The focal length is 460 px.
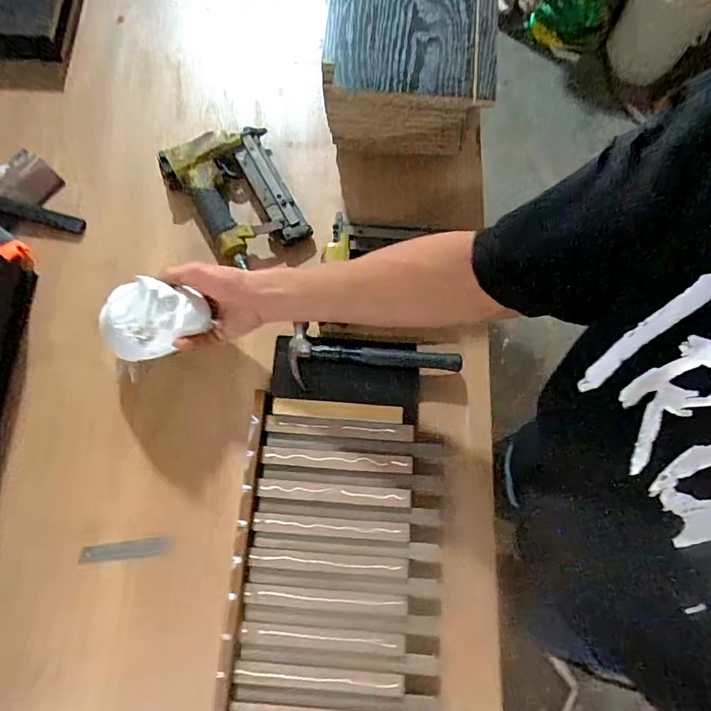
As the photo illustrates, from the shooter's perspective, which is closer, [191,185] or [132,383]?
[132,383]

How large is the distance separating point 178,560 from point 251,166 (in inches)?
20.36

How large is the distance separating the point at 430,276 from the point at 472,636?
1.259 ft

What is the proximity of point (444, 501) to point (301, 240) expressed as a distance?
0.384 meters

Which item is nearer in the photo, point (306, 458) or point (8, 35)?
point (306, 458)

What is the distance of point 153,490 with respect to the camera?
0.549 metres

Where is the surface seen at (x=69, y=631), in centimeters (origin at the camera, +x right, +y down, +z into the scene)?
(-31.8, 30.7, 51.0)

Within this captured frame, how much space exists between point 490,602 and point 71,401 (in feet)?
1.835

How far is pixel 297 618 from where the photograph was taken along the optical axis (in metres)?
0.491

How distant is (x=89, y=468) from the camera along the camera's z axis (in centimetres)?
56.4

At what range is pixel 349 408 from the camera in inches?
21.36

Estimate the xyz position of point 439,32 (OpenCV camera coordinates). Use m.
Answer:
(0.097, -0.372, 0.527)

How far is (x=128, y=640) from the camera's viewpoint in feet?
1.662

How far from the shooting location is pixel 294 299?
0.487m

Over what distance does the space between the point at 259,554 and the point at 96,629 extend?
202 mm

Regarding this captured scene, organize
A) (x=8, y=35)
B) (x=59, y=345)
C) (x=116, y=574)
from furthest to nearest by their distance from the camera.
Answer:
(x=8, y=35) > (x=59, y=345) > (x=116, y=574)

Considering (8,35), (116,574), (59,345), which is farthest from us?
(8,35)

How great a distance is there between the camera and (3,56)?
721 mm

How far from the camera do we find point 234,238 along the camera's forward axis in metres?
0.606

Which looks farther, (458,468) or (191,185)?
(191,185)

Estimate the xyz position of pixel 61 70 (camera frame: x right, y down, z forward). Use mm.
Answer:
(-462, -449, 722)

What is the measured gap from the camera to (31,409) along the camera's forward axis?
59.5 cm

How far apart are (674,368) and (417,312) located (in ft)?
0.766
